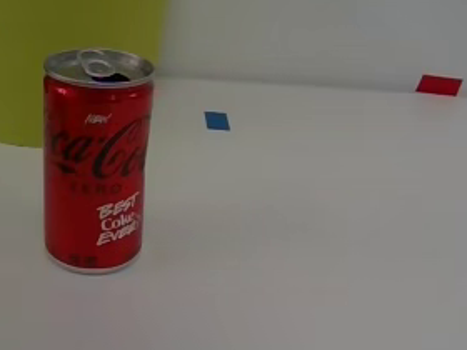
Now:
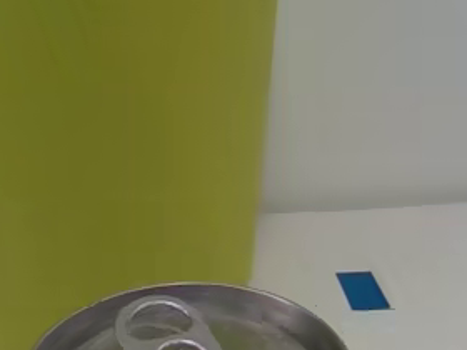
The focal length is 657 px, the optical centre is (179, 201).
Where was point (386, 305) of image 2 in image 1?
[228, 129]
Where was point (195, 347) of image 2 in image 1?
[103, 63]
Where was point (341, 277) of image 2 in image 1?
[206, 113]
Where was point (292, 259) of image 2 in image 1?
[180, 102]
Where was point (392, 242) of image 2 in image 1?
[246, 100]
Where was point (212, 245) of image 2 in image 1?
hidden
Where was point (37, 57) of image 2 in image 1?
out of view
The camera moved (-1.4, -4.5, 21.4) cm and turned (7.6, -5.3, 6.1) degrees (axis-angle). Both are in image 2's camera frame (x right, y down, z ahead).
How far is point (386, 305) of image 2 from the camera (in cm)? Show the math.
Match in image 1: (228, 129)
Lens distortion: small
Corrected for the turn = (228, 129) rotated by (-7.6, 5.3, -6.1) degrees = (286, 208)
Disparity in x = 286 - 386 = -100 px
Pixels from centre = 286 - 179 = 107 px
Depth = (focal length · move right - pixels from centre · move ahead) / disparity = (657 · (-1.4) - 107 · 21.4) / (-100) = (-919.8 - 2289.8) / (-100) = -3209.6 / (-100) = 32.1 cm
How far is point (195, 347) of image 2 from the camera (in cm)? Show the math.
Match in image 1: (103, 63)
Lens distortion: small
Corrected for the turn = (103, 63) rotated by (-7.6, 5.3, -6.1) degrees = (156, 158)
Disparity in y = 158 - 347 = -189 px
Pixels from centre = 158 - 201 = -43 px
Depth = (focal length · move down - pixels from centre · move ahead) / disparity = (657 · (-4.5) - (-43) · 21.4) / (-189) = (-2956.5 - (-920.2)) / (-189) = -2036.3 / (-189) = 10.8 cm
